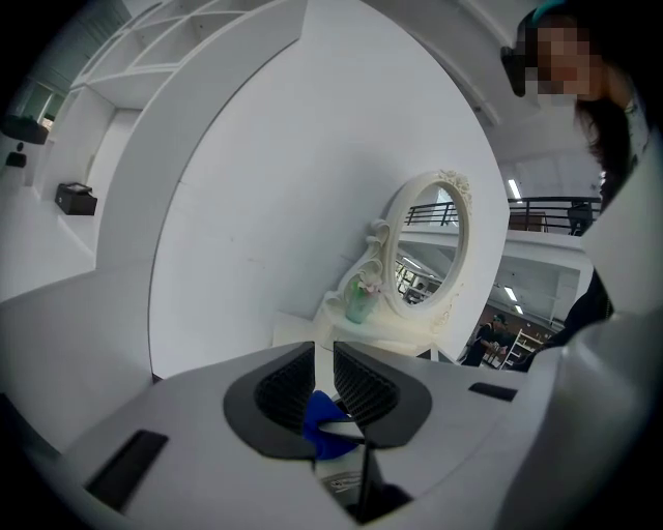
The camera is separated from the spot at (261, 128) by 39.0cm.
The spot at (323, 294) is at a depth of 54.4cm.
Depth-wise, of the spot at (205, 140) and the spot at (435, 147), the nearer is the spot at (205, 140).
Measured from the camera, the spot at (251, 328) is 50.1cm away.
Going straight from the spot at (323, 294) to the spot at (270, 229) covers 28.2cm.
The depth of the spot at (316, 245) is 50.7cm.
